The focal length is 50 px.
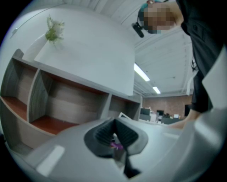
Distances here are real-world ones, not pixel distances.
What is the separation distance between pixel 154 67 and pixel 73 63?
2484mm

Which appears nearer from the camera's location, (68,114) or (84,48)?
(68,114)

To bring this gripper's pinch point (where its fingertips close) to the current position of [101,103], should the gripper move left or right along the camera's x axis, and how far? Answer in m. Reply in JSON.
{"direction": "left", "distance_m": 0.080}

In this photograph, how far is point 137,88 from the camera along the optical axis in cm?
380.9

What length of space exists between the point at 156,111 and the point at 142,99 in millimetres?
1743

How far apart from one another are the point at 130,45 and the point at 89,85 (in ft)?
3.049

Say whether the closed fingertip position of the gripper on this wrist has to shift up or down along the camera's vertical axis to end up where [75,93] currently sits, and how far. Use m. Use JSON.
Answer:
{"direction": "up", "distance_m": 0.043}

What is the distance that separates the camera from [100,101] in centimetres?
30.1

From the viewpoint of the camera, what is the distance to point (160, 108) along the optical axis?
11.338 ft

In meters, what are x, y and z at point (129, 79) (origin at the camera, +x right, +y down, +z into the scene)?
(0.163, -0.115, 0.532)

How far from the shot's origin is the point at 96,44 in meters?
0.354

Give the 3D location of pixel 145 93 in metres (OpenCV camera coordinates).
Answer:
(2.748, 0.169, 4.234)

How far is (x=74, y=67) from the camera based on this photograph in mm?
258

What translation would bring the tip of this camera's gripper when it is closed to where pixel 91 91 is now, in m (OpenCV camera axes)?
(-0.124, -0.051, 0.158)

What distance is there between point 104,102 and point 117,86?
209mm

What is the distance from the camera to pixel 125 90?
482 millimetres

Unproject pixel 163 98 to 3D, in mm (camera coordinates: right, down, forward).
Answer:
(4138, 639, 3510)

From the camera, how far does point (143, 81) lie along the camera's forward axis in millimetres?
2895

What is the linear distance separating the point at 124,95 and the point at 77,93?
0.331 m

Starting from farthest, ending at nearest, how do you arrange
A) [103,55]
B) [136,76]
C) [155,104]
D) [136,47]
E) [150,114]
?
[155,104] > [136,76] > [150,114] > [136,47] > [103,55]

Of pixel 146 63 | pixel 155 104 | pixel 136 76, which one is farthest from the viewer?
pixel 155 104

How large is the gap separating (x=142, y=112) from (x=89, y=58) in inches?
101.36

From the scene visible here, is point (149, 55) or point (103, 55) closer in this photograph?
point (103, 55)

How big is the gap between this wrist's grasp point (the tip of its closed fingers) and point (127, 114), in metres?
0.351

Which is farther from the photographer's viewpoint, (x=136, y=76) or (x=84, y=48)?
(x=136, y=76)

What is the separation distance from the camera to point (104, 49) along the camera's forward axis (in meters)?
0.392

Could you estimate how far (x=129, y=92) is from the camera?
0.510 metres
